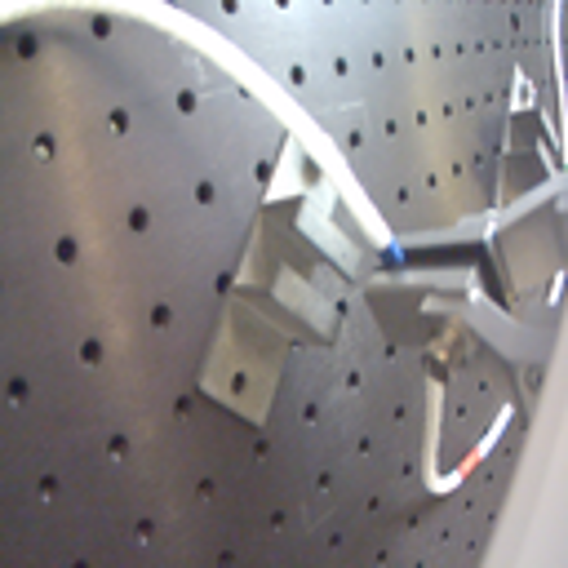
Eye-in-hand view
Prompt: Could you estimate how far pixel x=215, y=51 is from the camera in centimetres?
Response: about 12.9 centimetres

Prompt: How far into the scene is pixel x=90, y=117, counting from the camera in centimetres?
Response: about 13.1 centimetres

Prompt: How far back from the lens is pixel x=241, y=512 in centimetres?
Response: about 16.5 centimetres

Prompt: Tell me if pixel x=441, y=55 is beyond 55 centimetres from the camera. Reply YES or NO.
Response: NO

